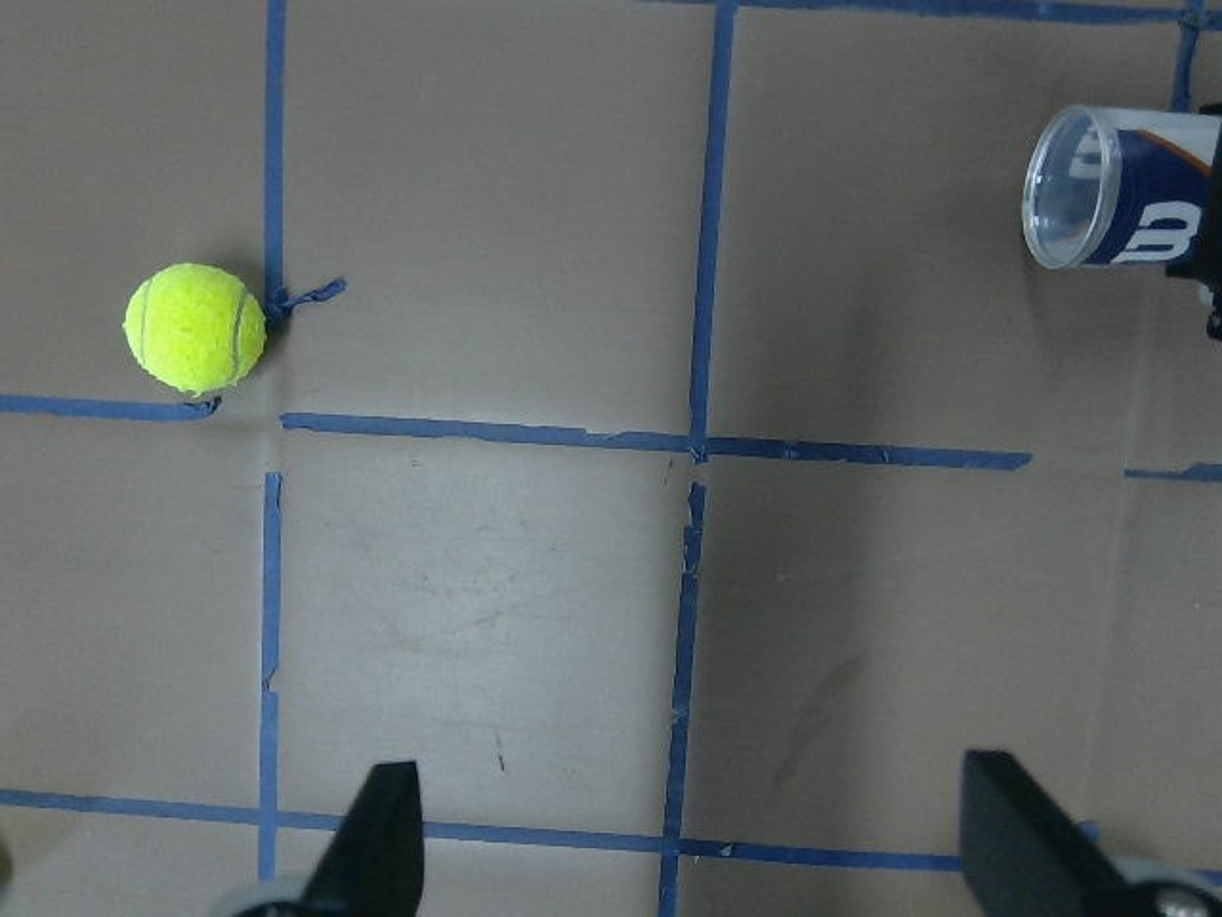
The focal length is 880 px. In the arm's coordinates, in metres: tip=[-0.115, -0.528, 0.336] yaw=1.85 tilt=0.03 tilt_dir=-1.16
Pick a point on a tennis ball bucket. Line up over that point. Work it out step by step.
Tennis ball bucket: at (1117, 176)
Going straight down, the gripper lands at: (657, 497)
Offset right in the image ≈ 0.207 m
Offset up in the image ≈ 0.158 m
Image right, in the arm's axes = (cos(yaw), sin(yaw)) = (cos(1.85), sin(1.85)) = (-0.276, 0.961)
Image up, in the arm's axes = (-sin(yaw), cos(yaw)) = (-0.961, -0.276)
Move = offset right × image right + offset up × image up = 0.207 × (-0.276, 0.961) + 0.158 × (-0.961, -0.276) = (-0.209, 0.155) m
Target = tip + move = (-0.115, -0.528) + (-0.209, 0.155) = (-0.324, -0.373) m
Distance to move = √((-0.209)² + 0.155²) = 0.260 m
Already lined up (within 0.02 m)? 0.260 ≥ 0.02, so no
